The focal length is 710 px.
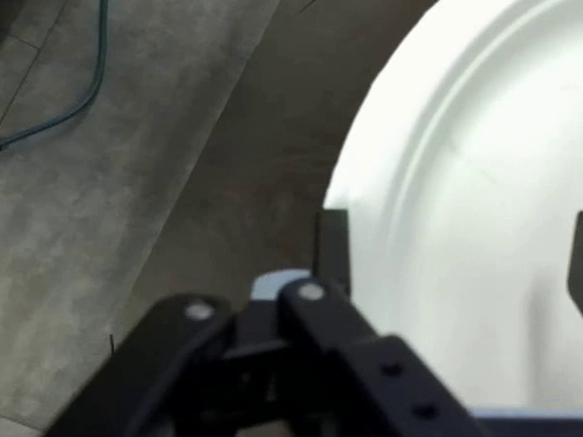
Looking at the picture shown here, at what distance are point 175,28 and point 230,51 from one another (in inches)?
3.13

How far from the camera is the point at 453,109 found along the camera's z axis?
0.583 ft

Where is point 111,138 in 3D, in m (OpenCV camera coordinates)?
(-0.241, -0.108, 0.970)

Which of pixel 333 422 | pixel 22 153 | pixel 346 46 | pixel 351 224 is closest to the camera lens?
pixel 333 422

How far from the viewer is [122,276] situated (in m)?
0.982

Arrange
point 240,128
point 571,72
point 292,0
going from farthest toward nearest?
point 292,0 > point 240,128 > point 571,72

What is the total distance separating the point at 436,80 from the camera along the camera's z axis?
0.170 metres

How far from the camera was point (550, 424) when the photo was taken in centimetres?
9.4

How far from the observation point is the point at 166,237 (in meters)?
0.893

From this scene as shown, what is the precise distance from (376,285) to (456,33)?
2.55 inches

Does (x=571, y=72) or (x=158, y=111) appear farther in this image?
(x=158, y=111)

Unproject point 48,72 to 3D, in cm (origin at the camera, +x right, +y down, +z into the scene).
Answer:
(-31.8, -19.2, 94.6)

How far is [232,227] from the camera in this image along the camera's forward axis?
55.9 centimetres

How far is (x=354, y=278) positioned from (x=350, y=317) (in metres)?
0.050

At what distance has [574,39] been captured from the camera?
19.1cm

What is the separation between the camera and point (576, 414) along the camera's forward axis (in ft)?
0.317

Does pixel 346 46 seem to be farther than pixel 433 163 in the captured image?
Yes

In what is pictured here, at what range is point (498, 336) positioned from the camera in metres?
0.190

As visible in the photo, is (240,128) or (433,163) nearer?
(433,163)

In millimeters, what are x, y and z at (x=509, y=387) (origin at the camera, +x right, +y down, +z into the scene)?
(58, 45, 190)

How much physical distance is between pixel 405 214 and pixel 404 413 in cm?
9.1

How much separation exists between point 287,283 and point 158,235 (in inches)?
34.70
